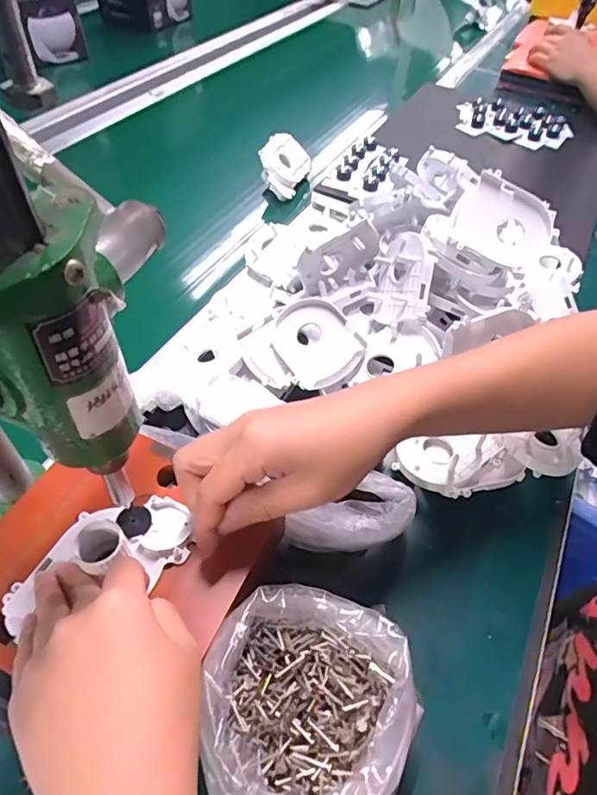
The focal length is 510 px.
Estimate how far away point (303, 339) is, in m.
0.448
